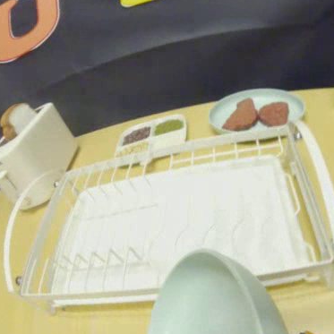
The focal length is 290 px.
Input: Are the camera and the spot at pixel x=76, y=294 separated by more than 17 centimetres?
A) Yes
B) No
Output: A
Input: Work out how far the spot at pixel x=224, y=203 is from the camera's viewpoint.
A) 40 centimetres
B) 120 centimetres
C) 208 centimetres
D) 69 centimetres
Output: A
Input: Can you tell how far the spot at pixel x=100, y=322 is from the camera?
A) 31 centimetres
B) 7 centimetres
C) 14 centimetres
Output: A
